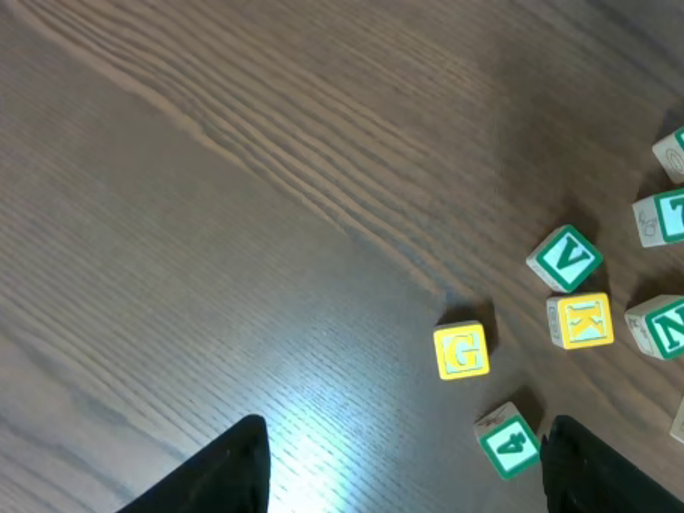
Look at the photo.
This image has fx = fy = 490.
- forward gripper travel left to the yellow cube @ (460, 337): 0.176 meters.
- the yellow cube @ (460, 337) left/right of gripper: Right.
